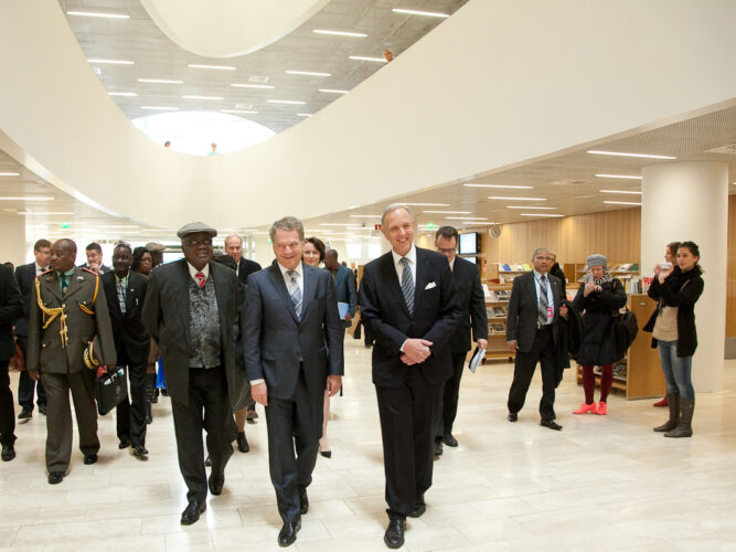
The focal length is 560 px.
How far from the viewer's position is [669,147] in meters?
6.63

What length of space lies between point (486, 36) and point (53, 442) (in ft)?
24.2

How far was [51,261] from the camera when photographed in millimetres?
4252

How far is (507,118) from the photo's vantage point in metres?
7.84

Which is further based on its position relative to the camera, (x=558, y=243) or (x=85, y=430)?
(x=558, y=243)

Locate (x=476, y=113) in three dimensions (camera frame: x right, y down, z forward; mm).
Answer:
(1634, -2465, 8531)

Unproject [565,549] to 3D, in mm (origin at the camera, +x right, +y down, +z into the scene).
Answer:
(1115, 1544, 3199)

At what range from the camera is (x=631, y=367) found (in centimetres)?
708

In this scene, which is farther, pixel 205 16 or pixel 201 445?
pixel 205 16

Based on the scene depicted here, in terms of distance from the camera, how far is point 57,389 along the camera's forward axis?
4250 millimetres

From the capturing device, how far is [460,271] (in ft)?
15.6

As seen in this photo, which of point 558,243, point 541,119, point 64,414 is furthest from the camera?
point 558,243

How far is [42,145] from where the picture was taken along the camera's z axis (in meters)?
7.22

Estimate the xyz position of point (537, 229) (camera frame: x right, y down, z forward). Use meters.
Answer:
(5.52, -1.53, 18.37)

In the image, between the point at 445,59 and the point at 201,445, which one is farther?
the point at 445,59

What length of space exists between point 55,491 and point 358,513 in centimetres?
222

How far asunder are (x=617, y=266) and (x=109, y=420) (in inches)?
413

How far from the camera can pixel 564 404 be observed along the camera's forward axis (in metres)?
6.81

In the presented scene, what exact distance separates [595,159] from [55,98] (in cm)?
740

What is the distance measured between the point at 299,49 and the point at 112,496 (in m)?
13.8

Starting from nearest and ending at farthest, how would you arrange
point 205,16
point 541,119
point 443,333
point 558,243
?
point 443,333 < point 541,119 < point 205,16 < point 558,243

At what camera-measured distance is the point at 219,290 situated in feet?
11.8

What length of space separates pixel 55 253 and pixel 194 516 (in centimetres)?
226
